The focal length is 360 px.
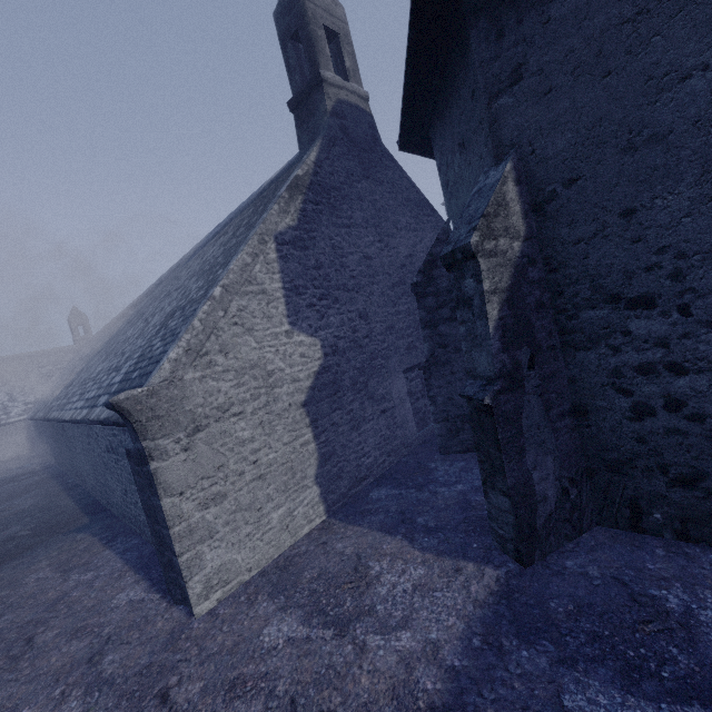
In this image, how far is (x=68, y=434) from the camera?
13297 millimetres

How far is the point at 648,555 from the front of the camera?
4.19m

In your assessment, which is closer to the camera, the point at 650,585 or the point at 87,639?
the point at 650,585

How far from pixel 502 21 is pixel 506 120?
1.10 metres

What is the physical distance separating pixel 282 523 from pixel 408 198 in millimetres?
9275

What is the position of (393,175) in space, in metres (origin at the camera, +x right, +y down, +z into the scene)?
(1.08, -5.22, 10.27)

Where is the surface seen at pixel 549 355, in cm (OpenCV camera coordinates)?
(251, -1, 462)

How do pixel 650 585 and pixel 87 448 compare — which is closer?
pixel 650 585

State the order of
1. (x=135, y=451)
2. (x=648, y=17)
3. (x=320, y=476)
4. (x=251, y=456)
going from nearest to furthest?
1. (x=648, y=17)
2. (x=135, y=451)
3. (x=251, y=456)
4. (x=320, y=476)

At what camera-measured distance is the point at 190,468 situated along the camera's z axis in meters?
5.18

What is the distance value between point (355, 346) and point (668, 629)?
635cm

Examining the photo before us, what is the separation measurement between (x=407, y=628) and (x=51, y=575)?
7.76m

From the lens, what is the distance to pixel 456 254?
4.48 meters

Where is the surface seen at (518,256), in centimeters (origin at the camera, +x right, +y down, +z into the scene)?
(205, -125, 448)

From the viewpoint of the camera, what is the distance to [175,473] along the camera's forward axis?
501cm

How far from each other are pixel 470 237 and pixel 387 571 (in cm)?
460

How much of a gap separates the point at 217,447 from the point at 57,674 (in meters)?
3.34

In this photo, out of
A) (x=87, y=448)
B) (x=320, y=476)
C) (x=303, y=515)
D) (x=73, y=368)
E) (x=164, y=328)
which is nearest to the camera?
(x=303, y=515)

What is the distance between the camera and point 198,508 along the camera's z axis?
519 centimetres

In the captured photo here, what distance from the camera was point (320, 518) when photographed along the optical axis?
22.4 ft

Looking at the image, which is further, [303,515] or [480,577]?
[303,515]

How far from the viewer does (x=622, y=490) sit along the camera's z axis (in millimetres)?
4578

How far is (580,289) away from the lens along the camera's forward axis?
4.41 m
